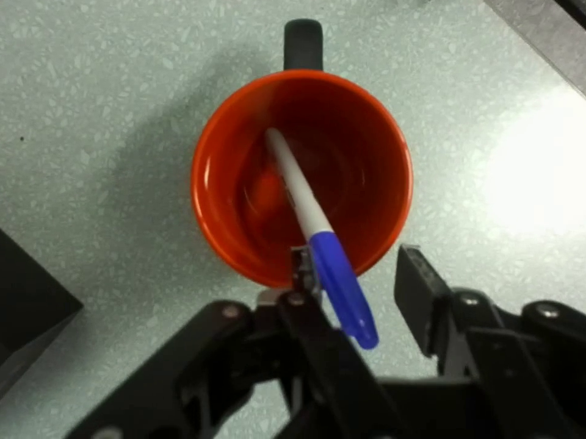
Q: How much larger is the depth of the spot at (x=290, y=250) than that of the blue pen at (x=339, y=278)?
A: 7.6 cm.
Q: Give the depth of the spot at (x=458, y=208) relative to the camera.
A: 27.1 cm.
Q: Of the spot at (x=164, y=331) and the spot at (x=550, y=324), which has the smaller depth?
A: The spot at (x=550, y=324).
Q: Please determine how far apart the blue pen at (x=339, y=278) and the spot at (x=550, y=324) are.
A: 6.8 cm.
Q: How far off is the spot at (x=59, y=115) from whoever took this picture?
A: 26.4 cm.
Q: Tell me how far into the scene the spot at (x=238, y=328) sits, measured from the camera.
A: 11.1 cm.
